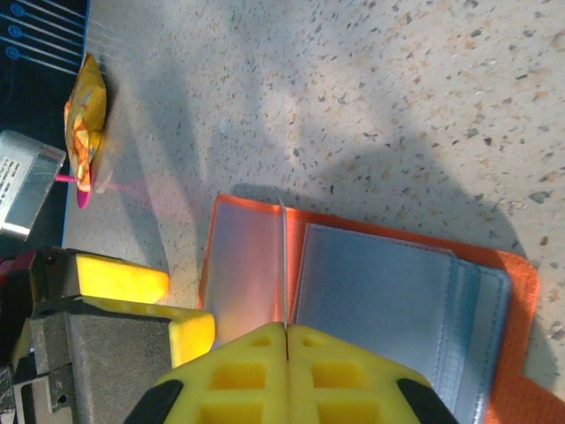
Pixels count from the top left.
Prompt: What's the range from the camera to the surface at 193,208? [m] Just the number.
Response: 0.231

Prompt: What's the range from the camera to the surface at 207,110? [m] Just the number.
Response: 0.232

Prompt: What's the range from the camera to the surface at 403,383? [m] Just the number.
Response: 0.061

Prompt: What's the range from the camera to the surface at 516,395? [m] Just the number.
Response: 0.089

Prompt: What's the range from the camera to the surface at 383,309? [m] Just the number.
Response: 0.114

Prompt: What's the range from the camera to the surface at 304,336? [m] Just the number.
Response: 0.082

